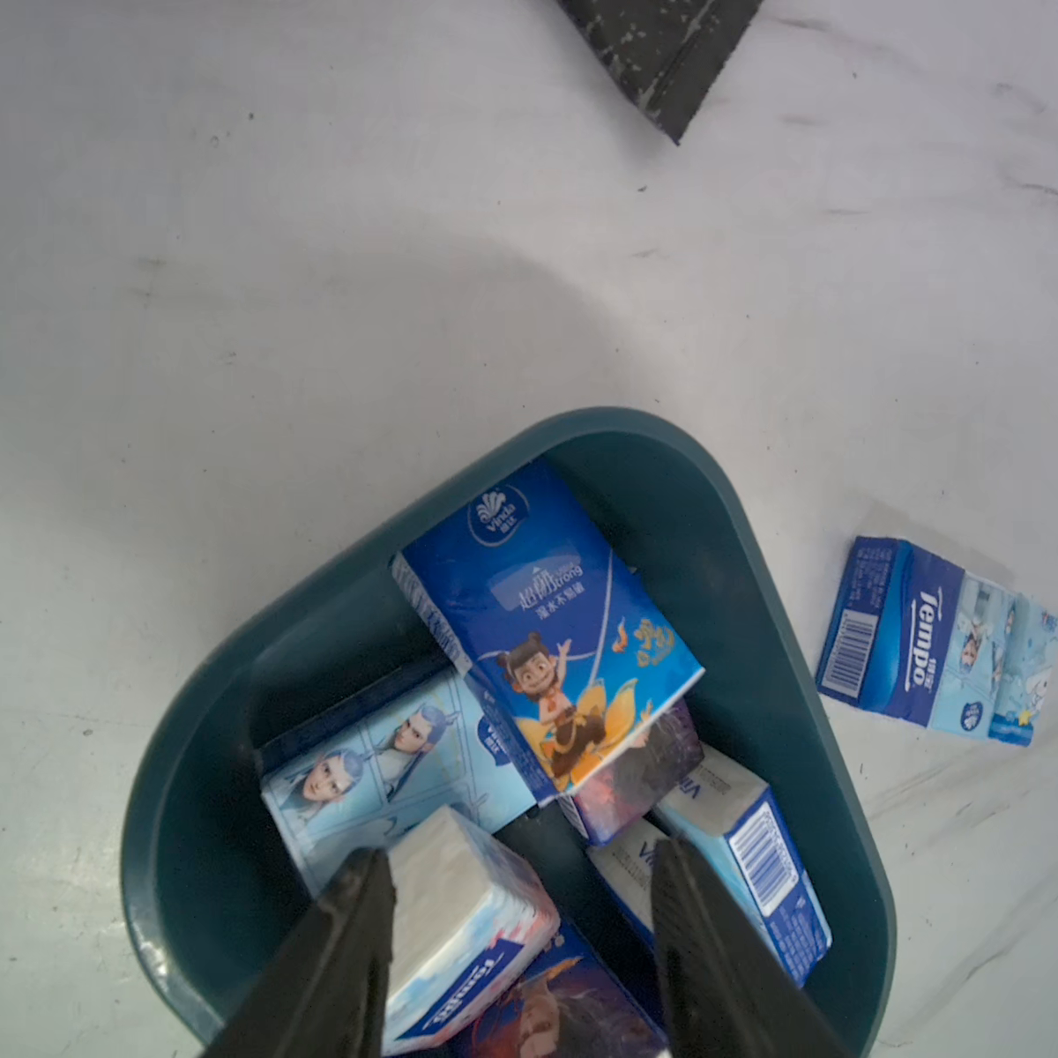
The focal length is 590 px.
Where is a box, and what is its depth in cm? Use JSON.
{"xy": [544, 619], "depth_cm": 14.9}
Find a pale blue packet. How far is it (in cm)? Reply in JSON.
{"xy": [403, 751], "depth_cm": 16.2}
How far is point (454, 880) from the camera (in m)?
0.139
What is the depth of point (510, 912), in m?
0.147
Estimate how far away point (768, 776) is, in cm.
20.9
